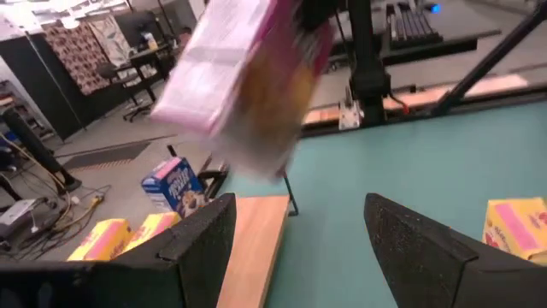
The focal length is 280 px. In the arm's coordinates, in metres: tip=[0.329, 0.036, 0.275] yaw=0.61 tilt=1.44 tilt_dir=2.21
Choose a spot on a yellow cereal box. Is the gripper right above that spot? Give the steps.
Yellow cereal box: pixel (515, 223)
Spot straight below the gripper: below the picture
Error right in the picture ≈ 0.167 m
Error up in the picture ≈ 0.097 m
Picture right, in the arm's axes = (cos(yaw), sin(yaw)) = (cos(0.61), sin(0.61)) = (0.820, 0.573)
Picture up, in the arm's axes = (-sin(yaw), cos(yaw)) = (-0.573, 0.820)
Move = error right * picture right + error up * picture up = 0.167 * (0.820, 0.573) + 0.097 * (-0.573, 0.820) = (0.081, 0.175) m
Goal = tip + move = (0.329, 0.036) + (0.081, 0.175) = (0.410, 0.211) m
Length of the move = sqrt(0.081^2 + 0.175^2) = 0.193 m
Lined up (within 0.02 m)? 0.193 >= 0.02, so no
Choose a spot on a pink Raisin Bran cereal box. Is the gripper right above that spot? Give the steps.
Pink Raisin Bran cereal box: pixel (238, 92)
Spot straight below the gripper: below the picture
Error right in the picture ≈ -0.023 m
Error up in the picture ≈ 0.070 m
Picture right, in the arm's axes = (cos(yaw), sin(yaw)) = (cos(0.61), sin(0.61)) = (0.820, 0.573)
Picture up, in the arm's axes = (-sin(yaw), cos(yaw)) = (-0.573, 0.820)
Move = error right * picture right + error up * picture up = -0.023 * (0.820, 0.573) + 0.070 * (-0.573, 0.820) = (-0.059, 0.044) m
Goal = tip + move = (0.329, 0.036) + (-0.059, 0.044) = (0.270, 0.080) m
Length of the move = sqrt((-0.059)^2 + 0.044^2) = 0.074 m
Lined up (within 0.02 m)? 0.074 >= 0.02, so no
